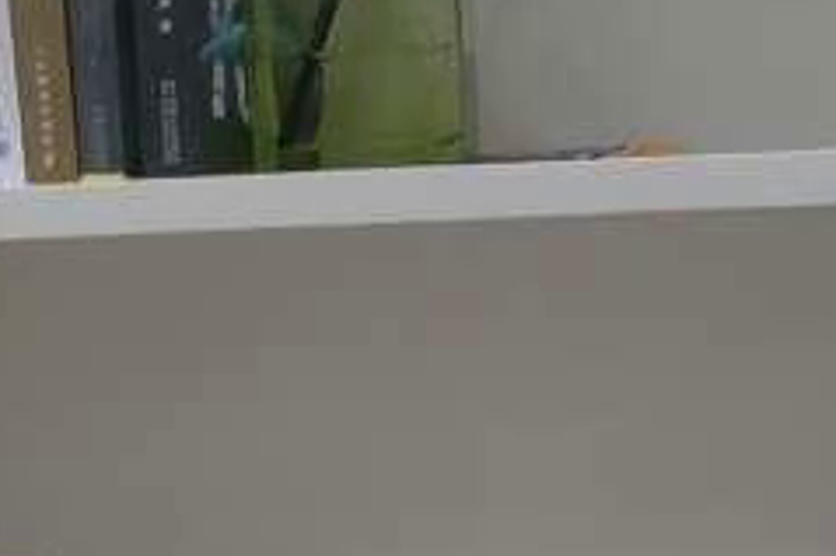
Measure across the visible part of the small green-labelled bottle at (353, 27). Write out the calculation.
Real size ≈ 8.7 cm
Edges: (254, 31), (464, 24)
Size in the image = sqrt((464 - 254)^2 + (31 - 24)^2) = 210 px
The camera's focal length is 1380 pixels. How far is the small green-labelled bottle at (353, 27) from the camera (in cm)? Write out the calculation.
Depth = focal length * real size / size in the image = 1380 * 8.7 / 210 = 57.2 cm
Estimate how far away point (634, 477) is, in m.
0.716
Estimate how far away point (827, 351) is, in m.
0.704
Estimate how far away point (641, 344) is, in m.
0.706
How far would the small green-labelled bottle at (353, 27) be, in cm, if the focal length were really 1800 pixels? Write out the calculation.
Depth = focal length * real size / size in the image = 1800 * 8.7 / 210 = 74.6 cm
